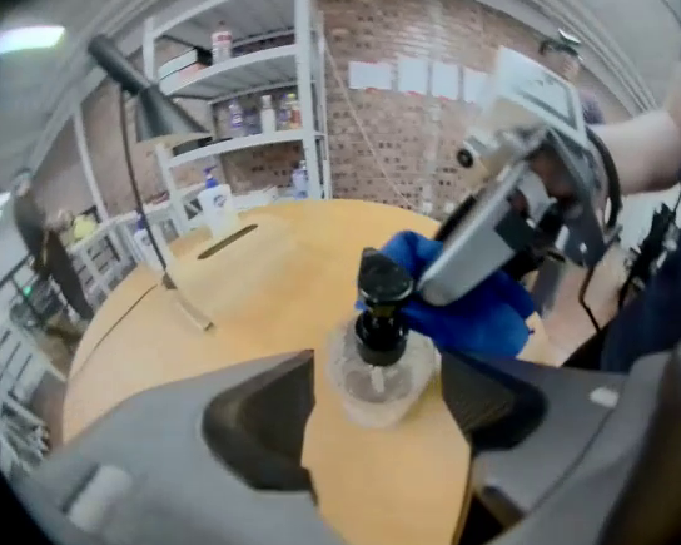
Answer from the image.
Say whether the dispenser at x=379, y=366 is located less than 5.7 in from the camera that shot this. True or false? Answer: true
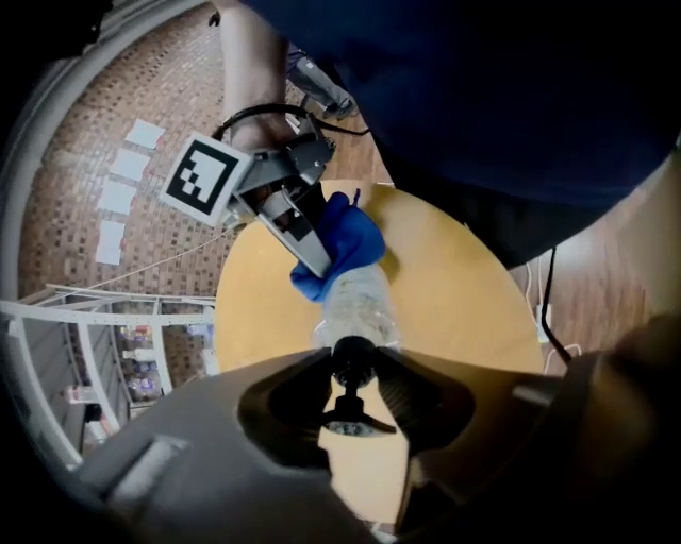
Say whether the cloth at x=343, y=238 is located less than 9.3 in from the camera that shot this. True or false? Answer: true
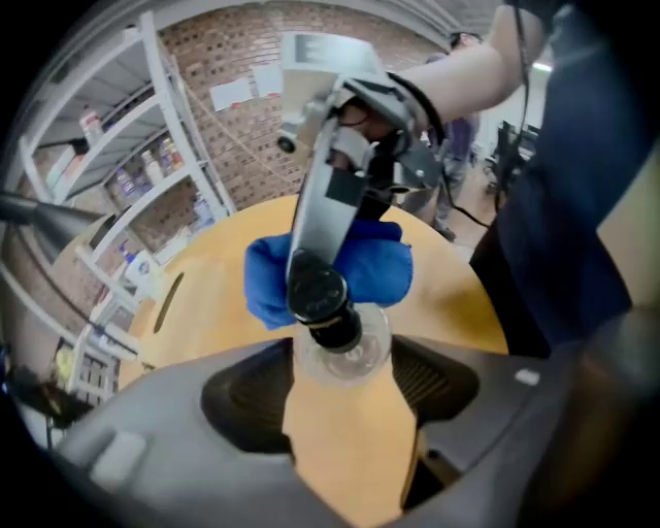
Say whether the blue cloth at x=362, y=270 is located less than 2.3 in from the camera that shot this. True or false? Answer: false
